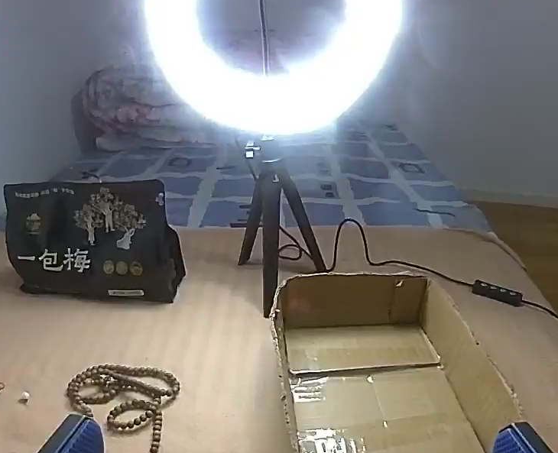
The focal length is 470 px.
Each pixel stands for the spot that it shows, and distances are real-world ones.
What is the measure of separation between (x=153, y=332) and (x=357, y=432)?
255 mm

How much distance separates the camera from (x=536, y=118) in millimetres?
1732

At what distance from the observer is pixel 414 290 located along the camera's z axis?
493mm

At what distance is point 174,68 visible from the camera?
0.492 meters

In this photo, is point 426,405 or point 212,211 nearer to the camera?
point 426,405

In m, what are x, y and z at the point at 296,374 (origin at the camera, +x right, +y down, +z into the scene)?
(0.016, 0.139, 0.428)

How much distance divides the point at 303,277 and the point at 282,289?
0.088ft

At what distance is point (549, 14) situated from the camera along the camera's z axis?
1545mm

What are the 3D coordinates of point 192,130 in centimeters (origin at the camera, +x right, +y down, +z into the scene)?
(-24.4, -27.4, 129.7)

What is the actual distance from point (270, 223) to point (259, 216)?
0.222ft

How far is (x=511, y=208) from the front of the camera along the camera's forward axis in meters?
1.846

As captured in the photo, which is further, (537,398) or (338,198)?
(338,198)

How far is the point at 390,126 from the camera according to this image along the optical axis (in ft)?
5.541

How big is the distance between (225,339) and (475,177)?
65.06 inches

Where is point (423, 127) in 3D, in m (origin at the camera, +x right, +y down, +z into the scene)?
(0.565, -0.398, 1.771)

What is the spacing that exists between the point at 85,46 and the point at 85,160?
0.379 metres

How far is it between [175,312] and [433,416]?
1.033 ft

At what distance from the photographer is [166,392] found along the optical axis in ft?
1.321

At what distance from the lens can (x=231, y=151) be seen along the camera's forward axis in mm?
1263

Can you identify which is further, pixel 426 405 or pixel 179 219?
pixel 179 219

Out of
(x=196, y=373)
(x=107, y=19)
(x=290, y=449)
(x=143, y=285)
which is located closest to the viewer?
(x=290, y=449)

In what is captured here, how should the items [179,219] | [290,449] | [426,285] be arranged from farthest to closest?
[179,219], [426,285], [290,449]

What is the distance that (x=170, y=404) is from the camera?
1.301 ft
